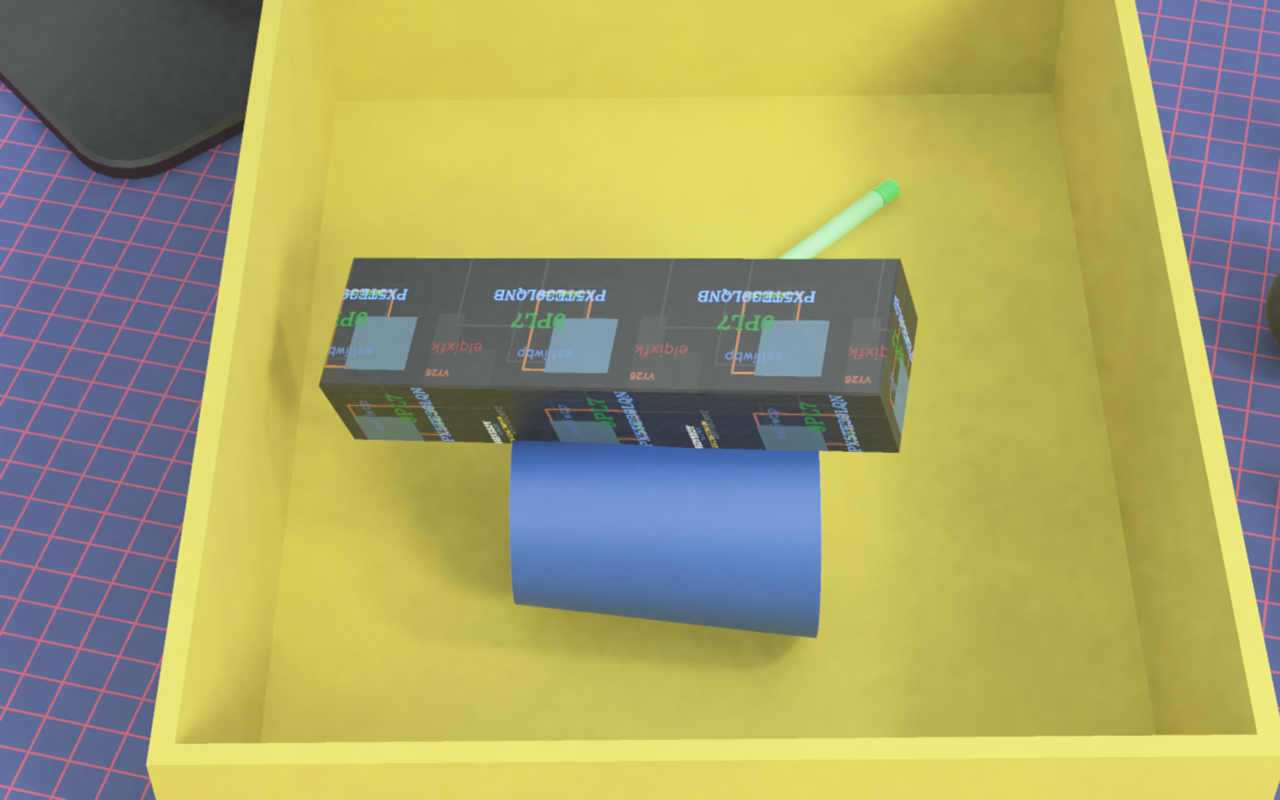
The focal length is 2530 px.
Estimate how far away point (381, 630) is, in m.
0.842
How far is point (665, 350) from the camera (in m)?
0.775
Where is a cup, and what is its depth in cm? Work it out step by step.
Position in the image: (669, 533)
Opposite edges: (510, 532), (820, 544)
Size in the image = sqrt((820 - 510)^2 + (544 - 532)^2) = 310 px
Actual size ≈ 9.7 cm
Depth = focal length * actual size / size in the image = 2530 * 9.7 / 310 = 79.2 cm
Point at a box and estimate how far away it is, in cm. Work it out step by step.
Position in the image: (626, 351)
Opposite edges: (327, 355), (912, 355)
Size in the image = 912 - 327 = 585 px
Actual size ≈ 18.5 cm
Depth = focal length * actual size / size in the image = 2530 * 18.5 / 585 = 80.0 cm
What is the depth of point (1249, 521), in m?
0.871
